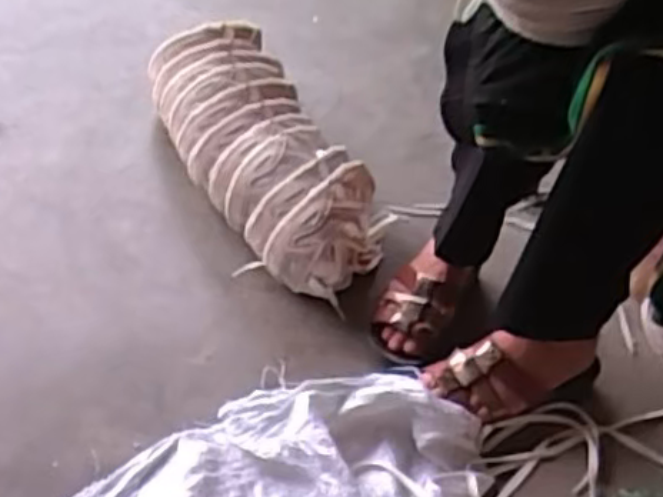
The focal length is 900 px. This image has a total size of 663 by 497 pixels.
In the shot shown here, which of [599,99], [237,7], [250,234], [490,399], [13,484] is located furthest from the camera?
[237,7]

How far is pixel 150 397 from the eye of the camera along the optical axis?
1.004 meters

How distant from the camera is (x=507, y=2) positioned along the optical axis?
0.785 metres

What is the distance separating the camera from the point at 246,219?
113.9 centimetres

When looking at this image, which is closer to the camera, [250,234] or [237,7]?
[250,234]

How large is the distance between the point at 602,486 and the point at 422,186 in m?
0.506

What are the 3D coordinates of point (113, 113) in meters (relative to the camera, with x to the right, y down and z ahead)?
(-0.344, -0.212, 1.397)

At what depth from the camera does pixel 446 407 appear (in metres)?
0.993

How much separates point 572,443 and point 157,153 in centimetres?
70.9

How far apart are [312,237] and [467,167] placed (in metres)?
0.221

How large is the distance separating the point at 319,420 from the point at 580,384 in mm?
307

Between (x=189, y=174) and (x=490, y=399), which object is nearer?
(x=490, y=399)

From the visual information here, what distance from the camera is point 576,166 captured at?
863 mm

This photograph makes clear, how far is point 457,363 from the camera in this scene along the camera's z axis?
103.6 cm

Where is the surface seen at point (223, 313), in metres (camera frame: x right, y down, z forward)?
(-0.138, 0.083, 1.136)

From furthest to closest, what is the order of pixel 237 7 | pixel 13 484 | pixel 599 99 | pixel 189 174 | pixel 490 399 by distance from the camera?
pixel 237 7, pixel 189 174, pixel 490 399, pixel 13 484, pixel 599 99

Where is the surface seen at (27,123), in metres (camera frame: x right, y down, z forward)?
(-0.459, -0.189, 1.327)

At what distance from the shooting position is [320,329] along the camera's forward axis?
112.5 cm

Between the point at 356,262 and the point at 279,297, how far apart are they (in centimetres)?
10.9

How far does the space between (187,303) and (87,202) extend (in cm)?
22.5

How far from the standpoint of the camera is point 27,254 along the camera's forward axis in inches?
45.14

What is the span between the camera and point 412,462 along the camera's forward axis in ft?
3.201

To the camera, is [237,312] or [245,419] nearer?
[245,419]
